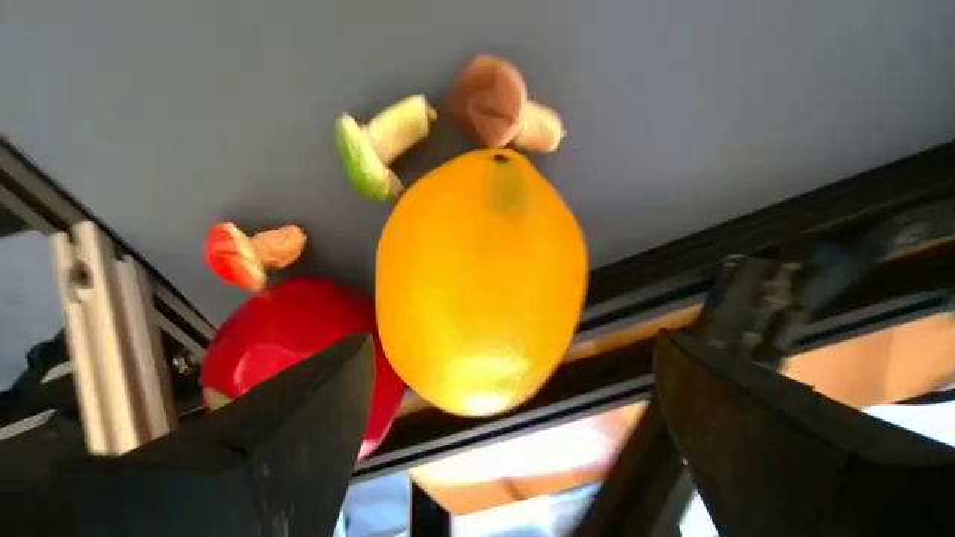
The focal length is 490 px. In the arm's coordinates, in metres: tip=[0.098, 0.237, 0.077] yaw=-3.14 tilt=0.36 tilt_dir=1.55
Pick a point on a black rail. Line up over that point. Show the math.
Black rail: pixel (836, 255)
Spot straight below the gripper: (511, 187)
Gap right in the image ≈ 0.102 m
Gap up in the image ≈ -0.010 m
Image right, in the arm's axes = (cos(yaw), sin(yaw)) = (cos(-3.14), sin(-3.14)) = (-1.000, -0.002)
Image up, in the arm's axes = (-sin(yaw), cos(yaw)) = (0.002, -1.000)
Move = gap right × image right + gap up × image up = 0.102 × (-1.000, -0.002) + (-0.010) × (0.002, -1.000) = (-0.102, 0.010) m
Goal = tip + move = (0.098, 0.237) + (-0.102, 0.010) = (-0.004, 0.247) m
Length of the move = √((-0.102)² + 0.010²) = 0.102 m
Already lined up (within 0.02 m)? 0.102 ≥ 0.02, so no
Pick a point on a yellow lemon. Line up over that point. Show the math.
Yellow lemon: pixel (481, 281)
Spot straight below the gripper: (511, 187)
Gap right in the image ≈ -0.010 m
Gap up in the image ≈ 0.010 m, ignoring height (the point only appears below the landing spot because of the viewpoint)
Image right, in the arm's axes = (cos(yaw), sin(yaw)) = (cos(-3.14), sin(-3.14)) = (-1.000, -0.002)
Image up, in the arm's axes = (-sin(yaw), cos(yaw)) = (0.002, -1.000)
Move = gap right × image right + gap up × image up = -0.010 × (-1.000, -0.002) + 0.010 × (0.002, -1.000) = (0.010, -0.010) m
Goal = tip + move = (0.098, 0.237) + (0.010, -0.010) = (0.108, 0.227) m
Length of the move = √(0.010² + (-0.010)²) = 0.014 m
Already lined up (within 0.02 m)? 0.014 < 0.02, so yes
